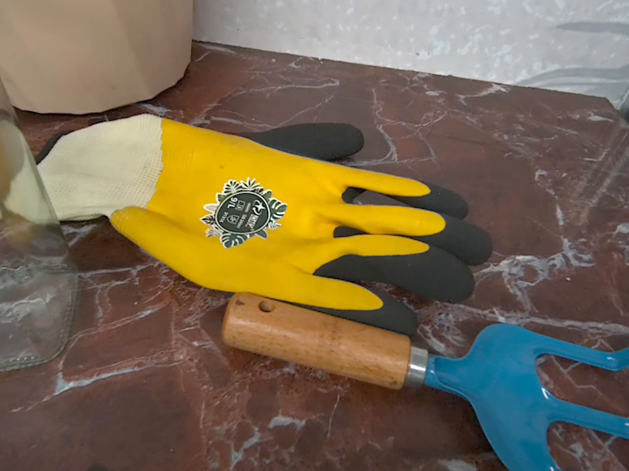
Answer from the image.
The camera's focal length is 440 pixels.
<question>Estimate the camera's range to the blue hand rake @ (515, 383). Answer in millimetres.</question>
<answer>I'd estimate 189 millimetres.</answer>
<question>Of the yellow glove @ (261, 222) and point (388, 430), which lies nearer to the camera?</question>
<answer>Point (388, 430), I think.</answer>
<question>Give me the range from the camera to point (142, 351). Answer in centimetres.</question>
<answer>19.6 centimetres or so.</answer>
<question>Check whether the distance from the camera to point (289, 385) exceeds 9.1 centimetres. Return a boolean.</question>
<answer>True</answer>
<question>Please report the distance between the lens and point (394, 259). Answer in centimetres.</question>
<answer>That's 20.8 centimetres.</answer>
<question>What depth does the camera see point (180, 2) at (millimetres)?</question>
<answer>It's about 297 millimetres away.</answer>
